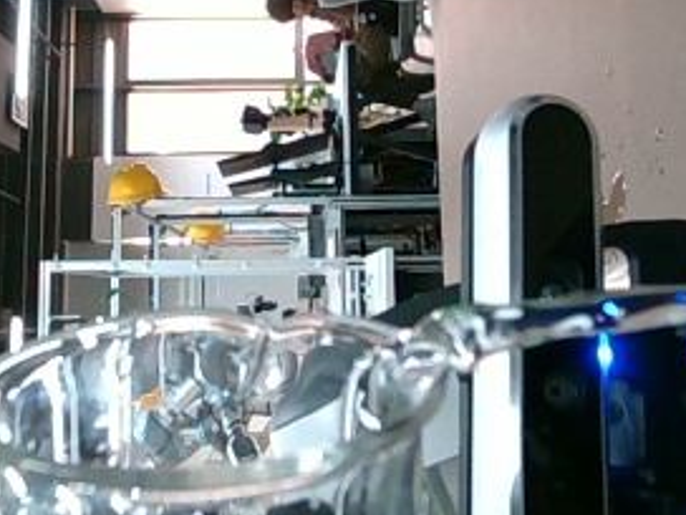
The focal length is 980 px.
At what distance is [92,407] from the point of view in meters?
0.128

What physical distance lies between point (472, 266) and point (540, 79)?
1.960 feet

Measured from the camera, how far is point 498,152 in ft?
0.671

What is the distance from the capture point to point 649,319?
0.623 ft

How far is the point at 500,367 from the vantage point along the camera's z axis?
197mm

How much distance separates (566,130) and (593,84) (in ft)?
1.546

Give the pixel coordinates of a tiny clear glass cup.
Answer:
[203,501]

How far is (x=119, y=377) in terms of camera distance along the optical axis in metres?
0.130

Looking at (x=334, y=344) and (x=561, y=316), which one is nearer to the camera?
(x=334, y=344)

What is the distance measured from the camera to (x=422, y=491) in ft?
0.373

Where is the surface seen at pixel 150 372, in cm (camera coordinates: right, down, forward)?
(-2.6, 1.5, 13.2)

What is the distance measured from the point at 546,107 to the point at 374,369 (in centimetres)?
9.4

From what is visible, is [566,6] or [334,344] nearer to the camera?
[334,344]

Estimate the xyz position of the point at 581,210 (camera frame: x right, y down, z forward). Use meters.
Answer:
(0.049, -0.010, 0.205)

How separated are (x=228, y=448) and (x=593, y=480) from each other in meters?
0.087

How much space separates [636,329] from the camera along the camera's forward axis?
0.641ft

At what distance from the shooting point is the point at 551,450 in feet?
0.622
